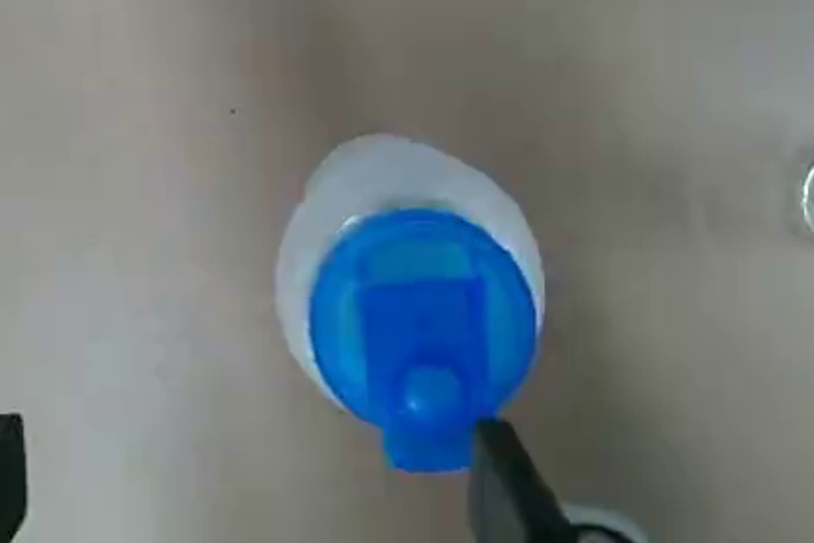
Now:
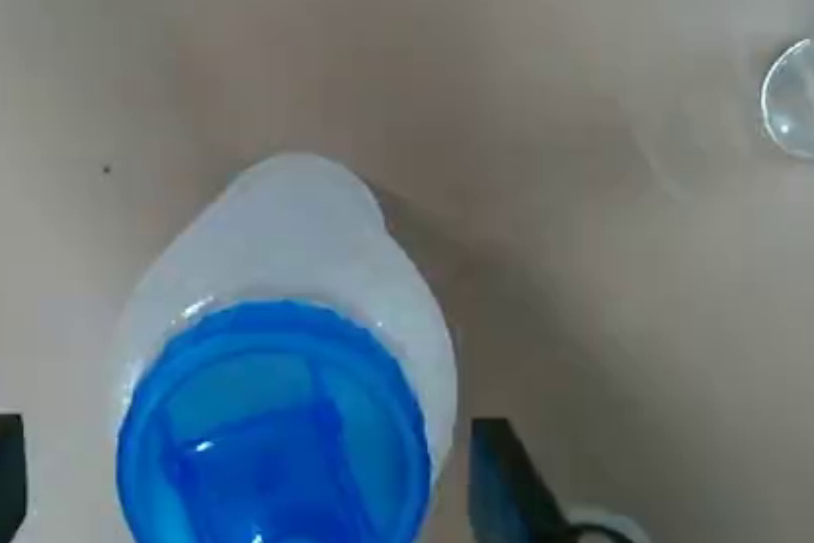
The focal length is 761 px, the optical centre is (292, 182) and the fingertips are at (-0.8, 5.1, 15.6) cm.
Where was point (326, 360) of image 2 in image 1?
[481, 252]
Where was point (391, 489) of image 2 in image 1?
[509, 345]
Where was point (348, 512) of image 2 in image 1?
[477, 357]
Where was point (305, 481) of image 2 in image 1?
[450, 329]
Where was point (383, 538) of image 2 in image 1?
[497, 380]
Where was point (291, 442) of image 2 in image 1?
[445, 308]
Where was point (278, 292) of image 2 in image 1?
[443, 209]
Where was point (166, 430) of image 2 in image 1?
[364, 273]
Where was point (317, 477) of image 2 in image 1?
[459, 328]
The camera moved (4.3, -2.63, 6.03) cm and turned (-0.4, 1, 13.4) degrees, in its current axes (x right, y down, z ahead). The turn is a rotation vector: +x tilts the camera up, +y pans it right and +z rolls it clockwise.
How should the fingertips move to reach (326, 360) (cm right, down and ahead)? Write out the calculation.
In image 1: (481, 252)
Lens distortion: small
Without the rotation = (481, 252) rotated by (0.4, -1, -13.4) degrees = (477, 202)
Parallax in y = 202 - 360 = -158 px
Pixels from centre = 202 - 182 = 20 px
Depth = (focal length * move down - pixels from centre * move ahead) / parallax = (761 * (-2.63) - 20 * 6.03) / (-158) = (-2001.43 - 120.6) / (-158) = -2122.03 / (-158) = 13.4 cm
Right of the camera = (x - centre x) * depth / focal length = (326 - 292) * 13.4 / 761 = 0.6 cm
Down from the camera = (y - centre y) * depth / focal length = (360 - 182) * 13.4 / 761 = 3.1 cm
From the fingertips = (right, down, depth) - fingertips = (0.6, 3.1, 13.4) - (-0.8, 5.1, 15.6) = (1.4, -2.0, -2.2) cm
If I closed now, would that point be between the fingertips? no
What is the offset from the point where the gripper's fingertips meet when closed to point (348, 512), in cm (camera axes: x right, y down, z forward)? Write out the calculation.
In image 1: (477, 357)
Lens distortion: small
Without the rotation = (477, 357) rotated by (0.4, -1, -13.4) degrees = (497, 305)
Parallax in y = 305 - 512 = -207 px
Pixels from centre = 305 - 182 = 123 px
Depth = (focal length * move down - pixels from centre * move ahead) / parallax = (761 * (-2.63) - 123 * 6.03) / (-207) = (-2001.43 - 741.69) / (-207) = -2743.12 / (-207) = 13.3 cm
Right of the camera = (x - centre x) * depth / focal length = (348 - 292) * 13.3 / 761 = 1.0 cm
Down from the camera = (y - centre y) * depth / focal length = (512 - 182) * 13.3 / 761 = 5.8 cm
From the fingertips = (right, down, depth) - fingertips = (1.0, 5.8, 13.3) - (-0.8, 5.1, 15.6) = (1.8, 0.7, -2.3) cm
If I closed now, would that point be between the fingertips? yes
